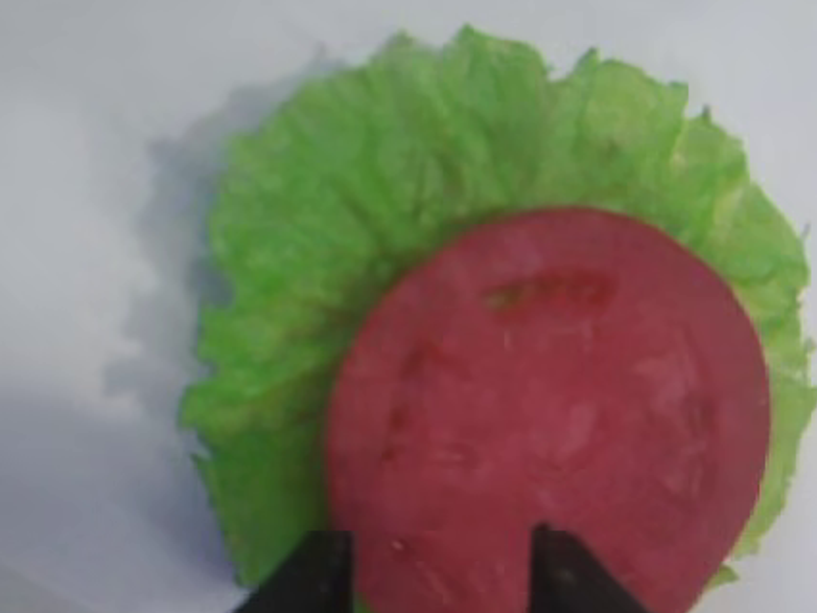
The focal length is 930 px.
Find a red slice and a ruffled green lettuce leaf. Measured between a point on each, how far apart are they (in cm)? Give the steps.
Red slice: at (589, 376), depth ≈ 14.1 cm
Ruffled green lettuce leaf: at (394, 152), depth ≈ 15.8 cm
Gap in the image plane ≈ 4.9 cm
Depth gap = 15.8 - 14.1 = 1.7 cm
Straight-line distance = sqrt(gap in the image plane^2 + depth gap^2) = sqrt(4.9^2 + 1.7^2) = 5.2 cm
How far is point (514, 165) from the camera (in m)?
0.163
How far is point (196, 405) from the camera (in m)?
0.154
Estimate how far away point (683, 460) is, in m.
0.153
